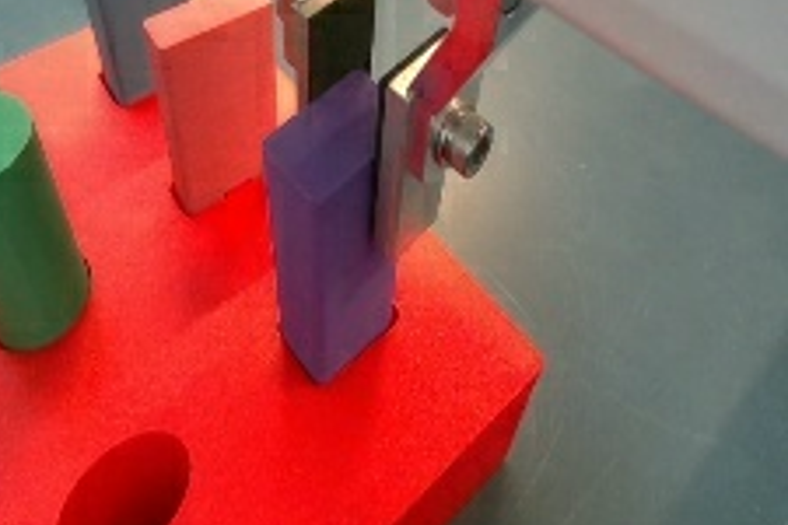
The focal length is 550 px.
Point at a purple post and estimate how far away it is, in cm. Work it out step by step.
Location: (334, 285)
Opposite edges: (275, 233), (369, 224)
Size in pixels = √((369 - 275)² + (233 - 224)²) = 94 px
Actual size ≈ 2.4 cm
Distance = focal length × actual size / size in pixels = 550 × 2.4 / 94 = 14.0 cm
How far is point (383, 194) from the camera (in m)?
0.129
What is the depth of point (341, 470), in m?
0.150
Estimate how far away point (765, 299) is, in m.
0.247
